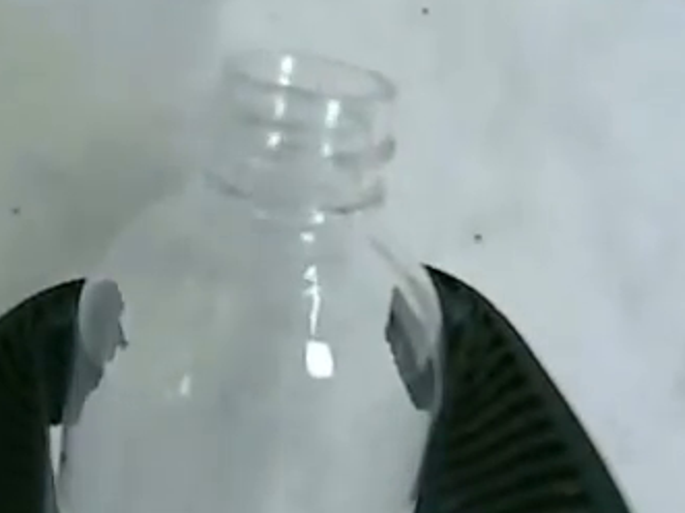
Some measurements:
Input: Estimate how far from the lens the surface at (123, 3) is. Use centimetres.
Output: 13.1 centimetres
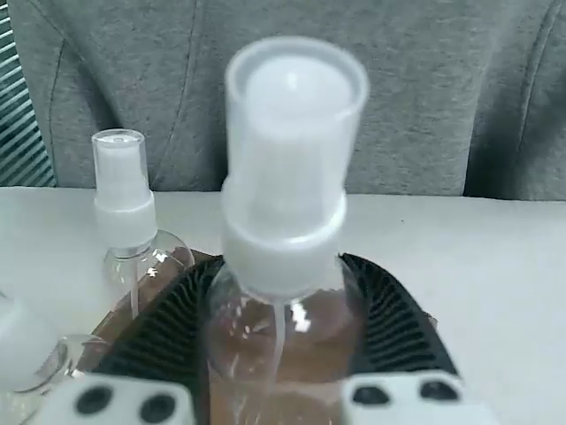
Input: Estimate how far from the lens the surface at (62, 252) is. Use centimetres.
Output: 32.9 centimetres
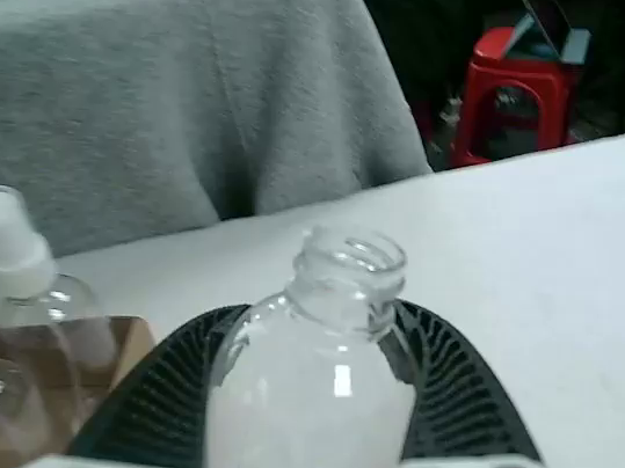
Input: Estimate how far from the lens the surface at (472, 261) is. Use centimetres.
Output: 39.6 centimetres
